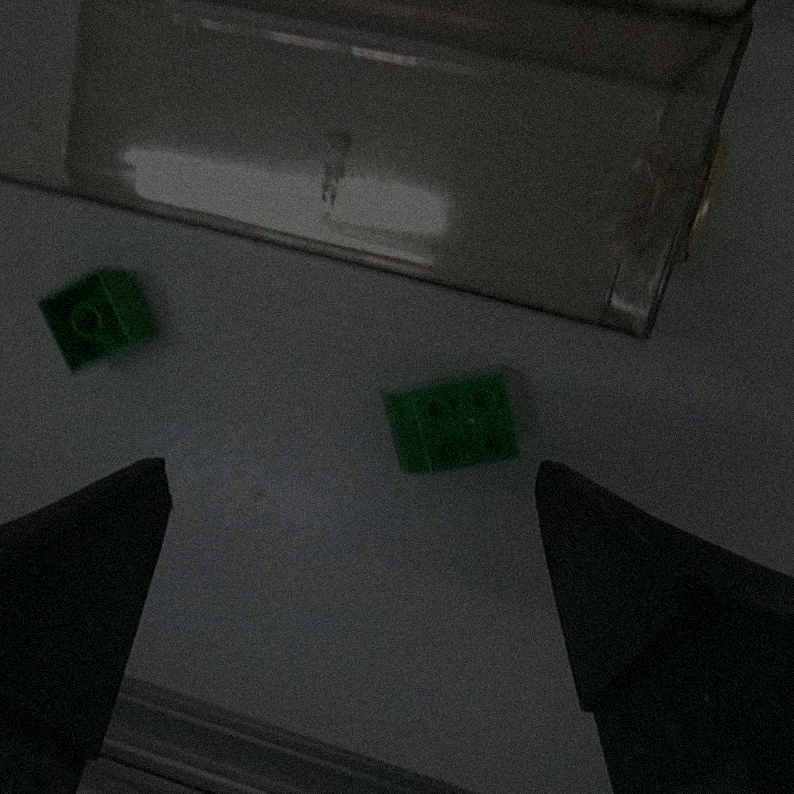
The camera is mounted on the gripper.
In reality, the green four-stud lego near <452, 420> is 32 mm wide.
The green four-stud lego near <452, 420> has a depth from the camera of 230 mm.
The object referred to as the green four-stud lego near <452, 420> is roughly 44 mm long.
